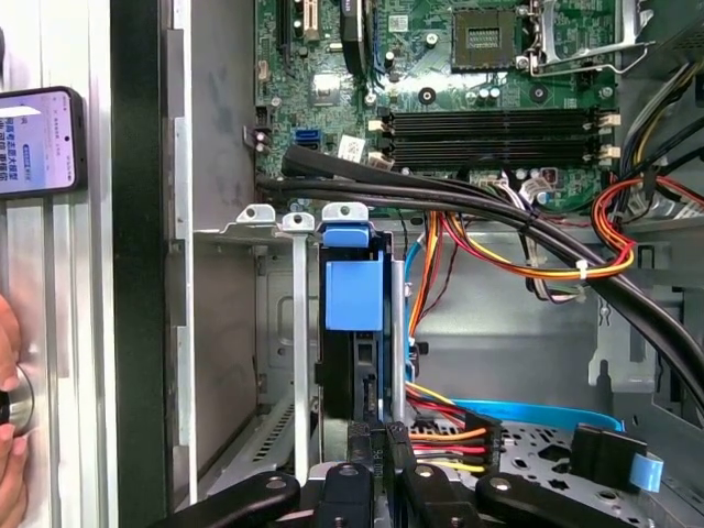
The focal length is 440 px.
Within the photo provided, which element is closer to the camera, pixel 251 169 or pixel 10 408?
pixel 251 169

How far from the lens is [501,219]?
23.9 centimetres

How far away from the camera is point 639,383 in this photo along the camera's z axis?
0.818ft

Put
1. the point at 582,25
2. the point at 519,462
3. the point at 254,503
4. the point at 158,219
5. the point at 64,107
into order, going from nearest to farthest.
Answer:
the point at 254,503 → the point at 158,219 → the point at 519,462 → the point at 582,25 → the point at 64,107

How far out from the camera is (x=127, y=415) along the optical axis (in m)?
0.15

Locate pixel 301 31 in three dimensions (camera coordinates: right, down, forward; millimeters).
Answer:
(-35, -164, 298)

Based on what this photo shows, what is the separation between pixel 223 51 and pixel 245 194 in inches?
3.47

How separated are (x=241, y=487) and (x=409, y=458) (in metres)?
0.05

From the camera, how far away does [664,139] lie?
11.36 inches

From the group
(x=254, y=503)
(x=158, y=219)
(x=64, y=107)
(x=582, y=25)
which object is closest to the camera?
(x=254, y=503)

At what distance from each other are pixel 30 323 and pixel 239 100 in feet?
0.81

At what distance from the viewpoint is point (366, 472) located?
11.2cm

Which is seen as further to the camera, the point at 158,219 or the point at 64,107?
the point at 64,107

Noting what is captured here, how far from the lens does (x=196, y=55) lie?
0.727 ft

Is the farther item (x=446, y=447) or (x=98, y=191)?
(x=98, y=191)

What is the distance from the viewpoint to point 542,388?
0.31 meters

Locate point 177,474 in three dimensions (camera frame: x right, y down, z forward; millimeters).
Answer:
(-64, 76, 159)

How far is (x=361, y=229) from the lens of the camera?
0.532ft

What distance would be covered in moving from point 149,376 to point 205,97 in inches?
6.00

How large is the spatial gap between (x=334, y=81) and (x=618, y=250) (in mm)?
210

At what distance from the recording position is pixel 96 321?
340mm

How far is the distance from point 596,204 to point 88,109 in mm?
370

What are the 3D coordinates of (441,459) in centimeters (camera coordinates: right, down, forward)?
(3.5, 7.4, 16.7)
